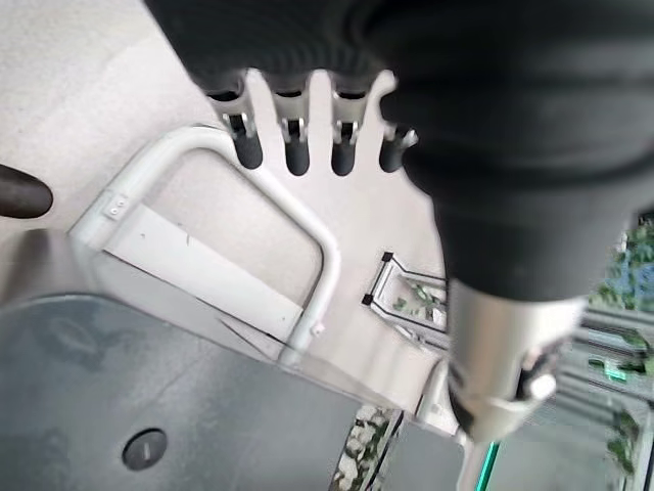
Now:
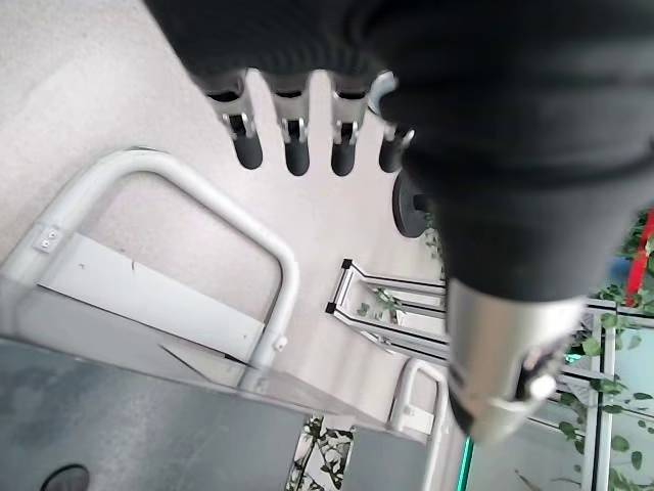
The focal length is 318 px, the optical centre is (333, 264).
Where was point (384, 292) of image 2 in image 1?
[423, 289]
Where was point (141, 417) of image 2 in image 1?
[213, 388]
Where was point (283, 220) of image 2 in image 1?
[329, 207]
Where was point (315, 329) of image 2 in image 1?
[350, 319]
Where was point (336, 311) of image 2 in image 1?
[373, 303]
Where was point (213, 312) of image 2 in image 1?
[256, 292]
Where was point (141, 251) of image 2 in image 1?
[196, 226]
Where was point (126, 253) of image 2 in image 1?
[182, 227]
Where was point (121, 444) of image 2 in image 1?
[194, 412]
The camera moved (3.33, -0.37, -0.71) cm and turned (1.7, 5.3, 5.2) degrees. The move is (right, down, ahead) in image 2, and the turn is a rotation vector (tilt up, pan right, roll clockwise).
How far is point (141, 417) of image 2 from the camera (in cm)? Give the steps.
In image 1: (213, 388)
Lens distortion: small
With the camera's turn undone = (213, 388) rotated by (-1.7, -5.3, -5.2) degrees = (189, 416)
Parallax in x = 189 - 141 = 48 px
Pixels from centre = 189 - 333 = -144 px
Depth = (focal length * move right - pixels from centre * move ahead) / parallax = (318 * 3.33 - (-144) * (-0.71)) / 48 = (1058.94 - 102.24) / 48 = 956.7 / 48 = 19.9 cm
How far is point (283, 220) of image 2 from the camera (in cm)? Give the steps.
In image 1: (329, 207)
Lens distortion: small
With the camera's turn undone = (329, 207) rotated by (-1.7, -5.3, -5.2) degrees = (295, 218)
Parallax in x = 295 - 283 = 12 px
Pixels from centre = 295 - 333 = -38 px
Depth = (focal length * move right - pixels from centre * move ahead) / parallax = (318 * 3.33 - (-38) * (-0.71)) / 12 = (1058.94 - 26.98) / 12 = 1031.96 / 12 = 86.0 cm
